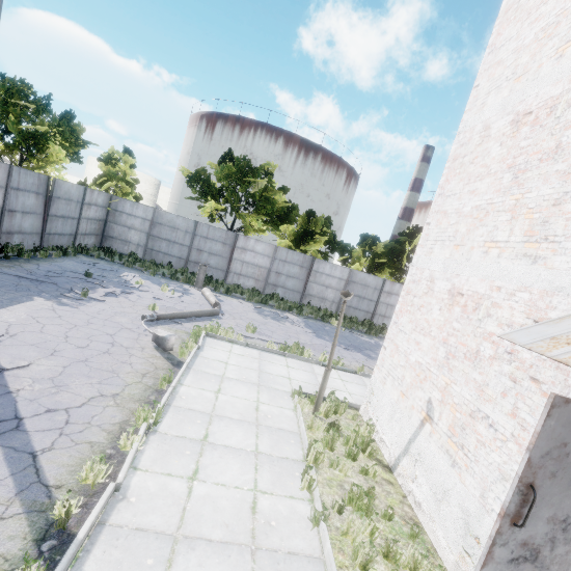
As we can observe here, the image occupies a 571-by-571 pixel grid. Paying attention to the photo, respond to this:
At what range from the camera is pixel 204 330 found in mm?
11993

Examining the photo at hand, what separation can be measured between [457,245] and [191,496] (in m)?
6.79

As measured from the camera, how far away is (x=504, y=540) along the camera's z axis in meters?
2.97

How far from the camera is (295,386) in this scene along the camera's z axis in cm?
986

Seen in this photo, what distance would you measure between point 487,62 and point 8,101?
22.6 meters

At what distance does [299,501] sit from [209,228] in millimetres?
20710

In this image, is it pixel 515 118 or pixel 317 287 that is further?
pixel 317 287

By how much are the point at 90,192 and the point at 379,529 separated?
73.4ft

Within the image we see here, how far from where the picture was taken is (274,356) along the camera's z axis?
1198 cm

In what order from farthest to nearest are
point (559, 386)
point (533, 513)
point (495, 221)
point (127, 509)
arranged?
point (495, 221), point (127, 509), point (559, 386), point (533, 513)

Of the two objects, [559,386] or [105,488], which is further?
[105,488]

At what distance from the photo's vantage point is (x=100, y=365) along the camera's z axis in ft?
25.9

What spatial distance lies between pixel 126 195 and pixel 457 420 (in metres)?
25.2

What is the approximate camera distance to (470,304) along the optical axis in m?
6.00

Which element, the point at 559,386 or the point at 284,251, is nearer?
the point at 559,386

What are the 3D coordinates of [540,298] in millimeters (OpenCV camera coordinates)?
(3657, 191, 4575)

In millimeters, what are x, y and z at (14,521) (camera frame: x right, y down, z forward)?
(-3107, 2718, 3891)

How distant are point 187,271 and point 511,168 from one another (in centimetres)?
2129

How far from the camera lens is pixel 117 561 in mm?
3740

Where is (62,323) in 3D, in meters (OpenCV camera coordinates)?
(-6.25, 1.09, 9.66)

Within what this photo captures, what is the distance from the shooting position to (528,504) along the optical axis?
9.60 feet

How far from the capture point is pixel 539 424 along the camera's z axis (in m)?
2.85

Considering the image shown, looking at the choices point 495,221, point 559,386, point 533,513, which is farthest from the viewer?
point 495,221
